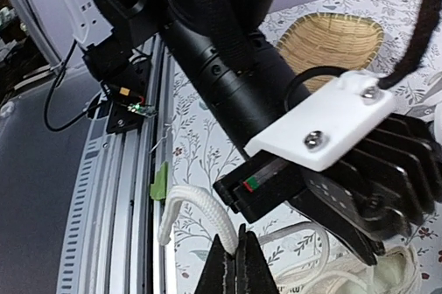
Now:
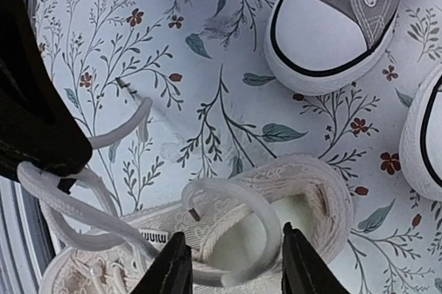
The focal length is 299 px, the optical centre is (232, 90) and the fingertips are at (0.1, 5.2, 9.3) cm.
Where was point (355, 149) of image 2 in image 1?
[421, 247]
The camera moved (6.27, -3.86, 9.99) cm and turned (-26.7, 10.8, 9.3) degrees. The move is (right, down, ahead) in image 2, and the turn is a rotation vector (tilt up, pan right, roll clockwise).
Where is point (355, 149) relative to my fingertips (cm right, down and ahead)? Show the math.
Same point in image 1: (421, 247)
Lens distortion: too large to triangulate
Estimated depth ≈ 19.7 cm
Right of the camera ≈ 8.8 cm
Down from the camera ≈ 4.2 cm
Offset = (right, down, depth) - fingertips = (8.8, 4.2, 19.7) - (0.1, 5.2, 9.3) = (8.7, -1.0, 10.4) cm
Between the fingers? no
